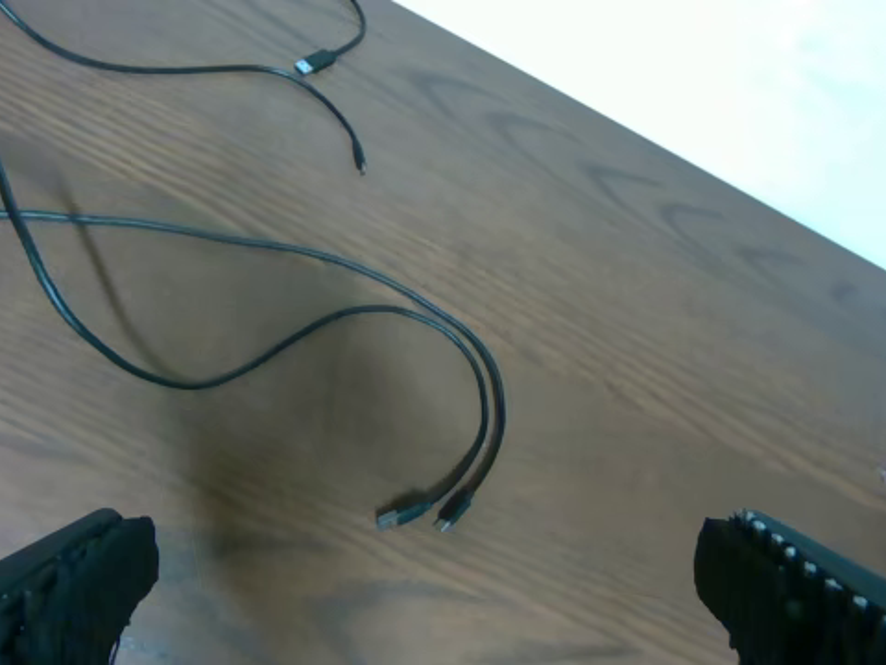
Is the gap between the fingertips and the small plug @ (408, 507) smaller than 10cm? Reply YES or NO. NO
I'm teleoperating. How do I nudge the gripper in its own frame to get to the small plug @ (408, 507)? 1.4cm left, 19.5cm down and 22.3cm forward
